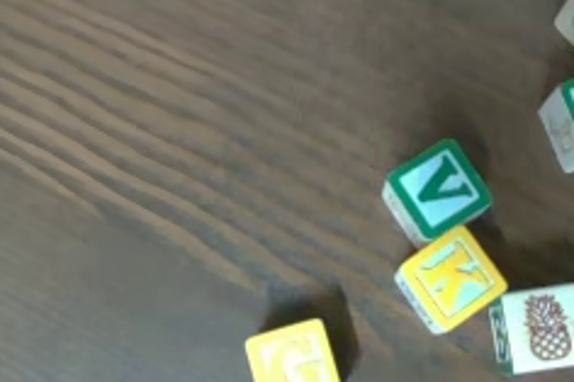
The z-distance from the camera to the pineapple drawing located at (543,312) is 29 cm.
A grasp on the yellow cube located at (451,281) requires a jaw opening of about 3 cm.
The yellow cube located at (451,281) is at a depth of 29 cm.
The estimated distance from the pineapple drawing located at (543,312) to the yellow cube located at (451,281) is 4 cm.
